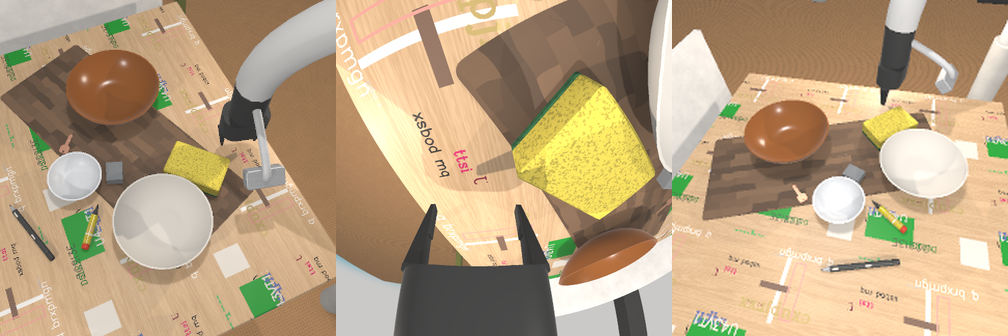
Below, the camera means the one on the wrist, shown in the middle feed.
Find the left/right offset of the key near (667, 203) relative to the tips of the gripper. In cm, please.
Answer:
33.3 to the right
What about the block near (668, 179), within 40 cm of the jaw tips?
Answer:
Yes.
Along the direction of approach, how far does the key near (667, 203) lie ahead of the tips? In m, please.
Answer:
0.018
